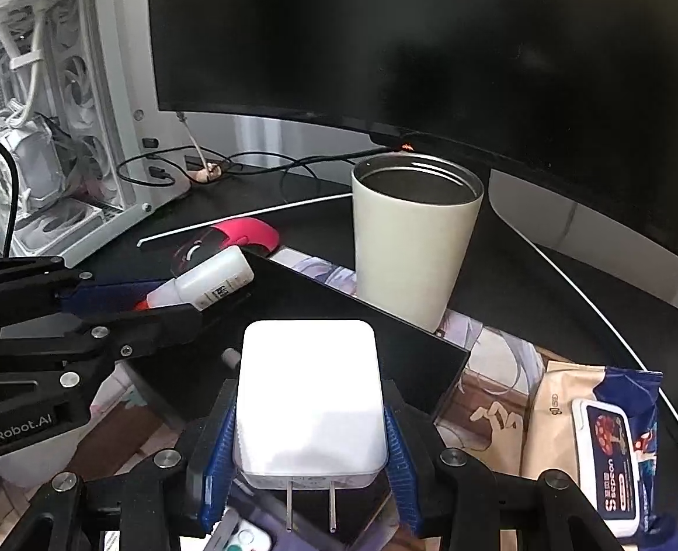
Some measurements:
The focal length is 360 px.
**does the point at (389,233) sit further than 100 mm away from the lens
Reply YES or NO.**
YES

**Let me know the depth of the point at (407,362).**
Approximately 21 cm

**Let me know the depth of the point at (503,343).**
Approximately 28 cm

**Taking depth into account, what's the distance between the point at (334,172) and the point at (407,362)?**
Approximately 38 cm

